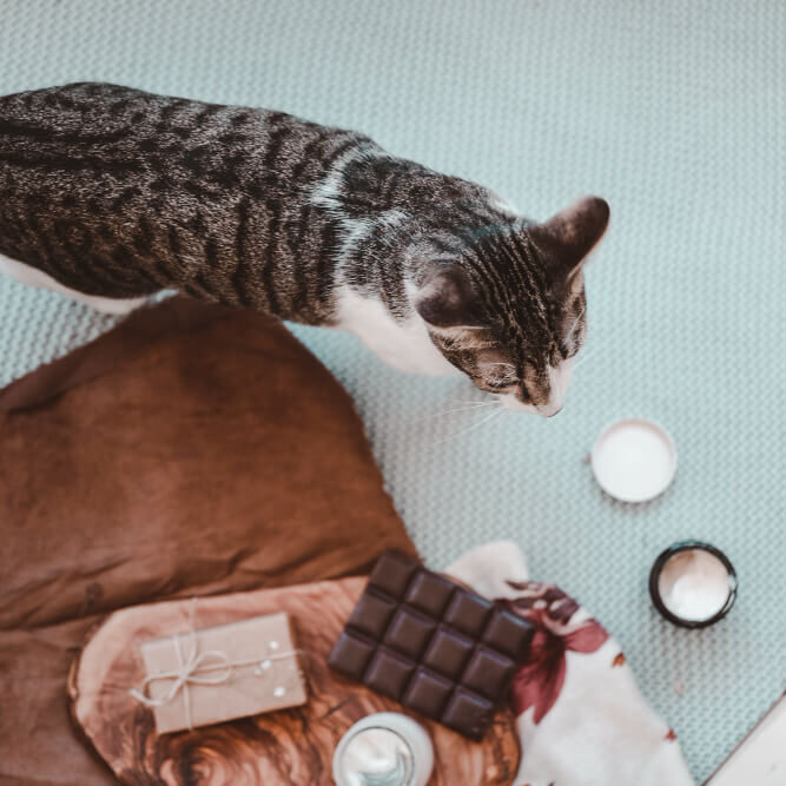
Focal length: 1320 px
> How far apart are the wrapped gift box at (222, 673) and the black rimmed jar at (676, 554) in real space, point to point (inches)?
11.4 inches.
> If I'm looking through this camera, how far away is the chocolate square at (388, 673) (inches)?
31.6 inches.
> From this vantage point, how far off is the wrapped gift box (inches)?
31.3 inches.
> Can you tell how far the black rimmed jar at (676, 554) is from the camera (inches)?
32.6 inches.
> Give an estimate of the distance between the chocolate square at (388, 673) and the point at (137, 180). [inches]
12.9 inches.
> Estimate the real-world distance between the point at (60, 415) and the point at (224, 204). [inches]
8.2 inches.
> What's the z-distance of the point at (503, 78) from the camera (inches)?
35.5 inches.
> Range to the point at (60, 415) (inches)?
33.0 inches.
